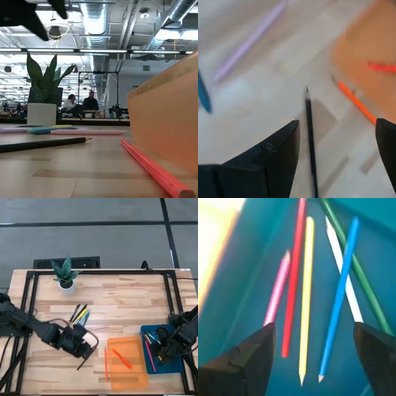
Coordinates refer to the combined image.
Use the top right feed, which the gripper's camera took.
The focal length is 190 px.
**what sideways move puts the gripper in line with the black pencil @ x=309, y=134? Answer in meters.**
Left by 0.024 m.

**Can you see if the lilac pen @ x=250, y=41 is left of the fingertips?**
Yes.

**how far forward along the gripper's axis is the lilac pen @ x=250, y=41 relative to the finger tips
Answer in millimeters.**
About 157 mm.

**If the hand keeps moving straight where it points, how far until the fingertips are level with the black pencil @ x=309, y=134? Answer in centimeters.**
About 12.6 cm.

